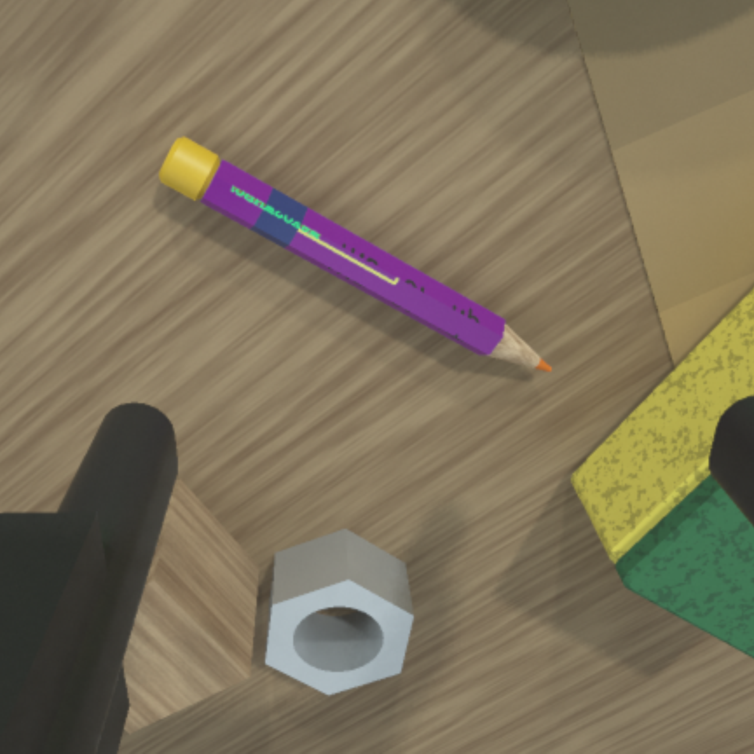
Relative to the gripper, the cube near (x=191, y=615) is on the left.
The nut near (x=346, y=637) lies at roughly 18.6 centimetres from the camera.
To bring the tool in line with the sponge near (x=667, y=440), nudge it right.
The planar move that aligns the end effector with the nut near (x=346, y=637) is 0.9 centimetres to the left and 9.2 centimetres down.
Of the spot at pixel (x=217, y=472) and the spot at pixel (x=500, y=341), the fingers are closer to the spot at pixel (x=500, y=341).
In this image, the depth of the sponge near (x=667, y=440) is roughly 15.0 centimetres.
